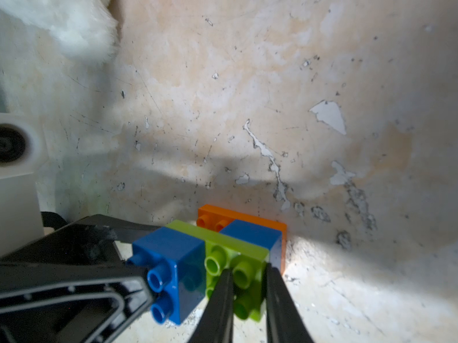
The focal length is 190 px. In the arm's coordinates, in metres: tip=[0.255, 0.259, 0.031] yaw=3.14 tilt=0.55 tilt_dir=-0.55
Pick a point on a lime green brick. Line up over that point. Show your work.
Lime green brick: at (237, 254)
Going straight down, the gripper lands at: (245, 279)
Gap right in the picture: about 0.000 m
Gap up in the picture: about 0.016 m
Picture right, in the arm's axes = (cos(yaw), sin(yaw)) = (cos(3.14), sin(3.14)) = (-1.000, 0.002)
Picture up, in the arm's axes = (-sin(yaw), cos(yaw)) = (-0.002, -1.000)
Move = gap right * picture right + gap up * picture up = 0.000 * (-1.000, 0.002) + 0.016 * (-0.002, -1.000) = (0.000, -0.016) m
Goal = tip + move = (0.255, 0.259) + (0.000, -0.016) = (0.255, 0.243) m
Length of the move = sqrt(0.000^2 + (-0.016)^2) = 0.016 m
Lined up already (within 0.02 m)? 0.016 < 0.02, so yes
